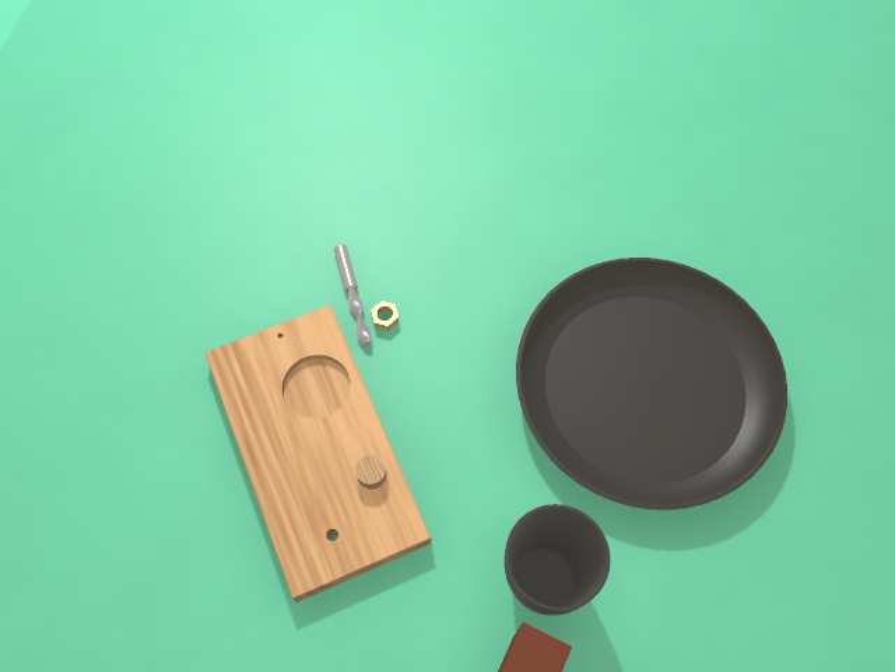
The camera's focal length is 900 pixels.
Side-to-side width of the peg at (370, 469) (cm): 2.1 centimeters
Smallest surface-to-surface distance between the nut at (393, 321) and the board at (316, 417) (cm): 2.6 centimeters
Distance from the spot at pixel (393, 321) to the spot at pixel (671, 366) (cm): 21.6 centimeters
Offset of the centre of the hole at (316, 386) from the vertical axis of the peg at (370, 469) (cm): 8.0 centimeters
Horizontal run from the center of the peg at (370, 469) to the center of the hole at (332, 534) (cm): 4.9 centimeters
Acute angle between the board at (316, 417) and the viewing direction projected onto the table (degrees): 25°
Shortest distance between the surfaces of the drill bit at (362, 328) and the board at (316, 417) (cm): 1.0 centimeters
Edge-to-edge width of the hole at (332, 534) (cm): 0.8 centimeters
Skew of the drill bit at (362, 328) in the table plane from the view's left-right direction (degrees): 74°
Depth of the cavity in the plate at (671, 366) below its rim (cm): 2.1 centimeters
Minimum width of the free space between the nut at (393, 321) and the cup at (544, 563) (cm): 19.3 centimeters
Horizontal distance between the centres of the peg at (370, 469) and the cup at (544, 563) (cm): 13.8 centimeters
